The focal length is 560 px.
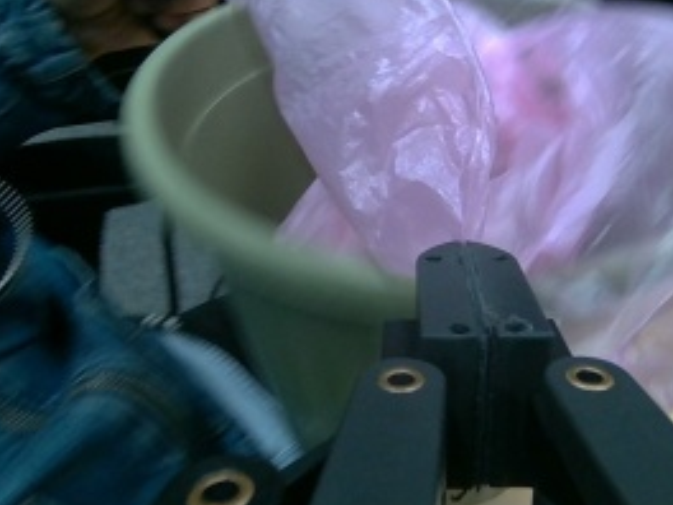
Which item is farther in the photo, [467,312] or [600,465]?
[467,312]

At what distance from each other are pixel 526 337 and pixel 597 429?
0.76 inches

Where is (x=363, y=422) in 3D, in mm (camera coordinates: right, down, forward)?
(3, 19, 62)

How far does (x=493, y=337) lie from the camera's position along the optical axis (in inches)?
3.01

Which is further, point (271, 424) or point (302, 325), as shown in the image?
point (271, 424)

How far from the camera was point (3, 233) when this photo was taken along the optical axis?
0.272 m

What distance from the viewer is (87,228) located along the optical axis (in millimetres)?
497

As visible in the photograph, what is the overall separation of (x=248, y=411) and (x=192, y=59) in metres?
0.240

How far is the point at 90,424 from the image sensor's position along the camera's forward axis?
235 millimetres

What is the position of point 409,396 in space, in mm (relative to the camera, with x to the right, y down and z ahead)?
(9, 17, 66)

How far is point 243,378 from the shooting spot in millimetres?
410

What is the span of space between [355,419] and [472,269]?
0.153ft

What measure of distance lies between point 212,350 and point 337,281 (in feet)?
1.070

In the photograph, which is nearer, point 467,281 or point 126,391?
point 467,281

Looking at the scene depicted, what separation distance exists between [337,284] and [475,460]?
0.181ft

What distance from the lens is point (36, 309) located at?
0.279 metres

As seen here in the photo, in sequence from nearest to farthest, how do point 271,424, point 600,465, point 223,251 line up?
point 600,465 < point 223,251 < point 271,424

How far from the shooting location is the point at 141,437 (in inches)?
9.60

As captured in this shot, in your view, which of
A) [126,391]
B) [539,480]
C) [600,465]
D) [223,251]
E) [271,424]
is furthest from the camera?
[271,424]

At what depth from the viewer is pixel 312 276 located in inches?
4.98

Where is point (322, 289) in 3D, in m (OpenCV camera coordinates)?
(-0.003, 0.008, 0.127)

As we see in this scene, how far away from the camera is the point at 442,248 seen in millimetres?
119
